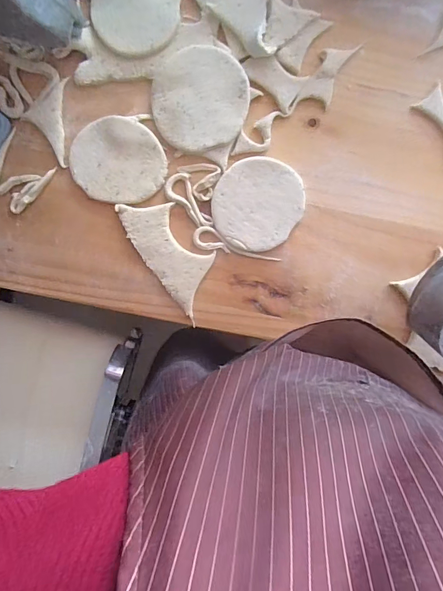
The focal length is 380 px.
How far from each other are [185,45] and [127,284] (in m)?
0.286

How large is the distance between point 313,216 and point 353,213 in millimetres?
51

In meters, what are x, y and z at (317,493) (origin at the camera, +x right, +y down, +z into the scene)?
(0.047, 0.098, 0.189)

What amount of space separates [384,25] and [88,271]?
1.487 ft

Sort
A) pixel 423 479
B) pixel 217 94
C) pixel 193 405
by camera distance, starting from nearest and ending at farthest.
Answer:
pixel 423 479
pixel 193 405
pixel 217 94

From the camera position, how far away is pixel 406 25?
1.448ft

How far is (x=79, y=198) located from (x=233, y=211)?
0.190 m

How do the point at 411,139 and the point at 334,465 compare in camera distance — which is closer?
the point at 334,465

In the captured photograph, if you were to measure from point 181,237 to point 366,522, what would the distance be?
36.3 centimetres

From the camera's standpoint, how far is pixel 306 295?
476mm

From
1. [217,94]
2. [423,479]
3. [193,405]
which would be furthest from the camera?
[217,94]

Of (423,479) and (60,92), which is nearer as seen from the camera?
(423,479)

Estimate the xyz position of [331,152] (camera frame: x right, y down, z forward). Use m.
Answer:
(0.132, -0.171, 0.462)

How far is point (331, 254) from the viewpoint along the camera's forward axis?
0.475 meters

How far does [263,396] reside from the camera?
274mm

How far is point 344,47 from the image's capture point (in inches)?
17.42

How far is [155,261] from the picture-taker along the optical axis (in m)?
0.472

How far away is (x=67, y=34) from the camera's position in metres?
0.410

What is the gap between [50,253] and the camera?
0.482 meters

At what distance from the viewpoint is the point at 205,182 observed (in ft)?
1.498

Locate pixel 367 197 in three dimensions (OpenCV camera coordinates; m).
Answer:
(0.178, -0.120, 0.473)

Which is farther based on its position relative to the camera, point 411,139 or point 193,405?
point 411,139

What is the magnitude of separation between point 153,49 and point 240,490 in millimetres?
460
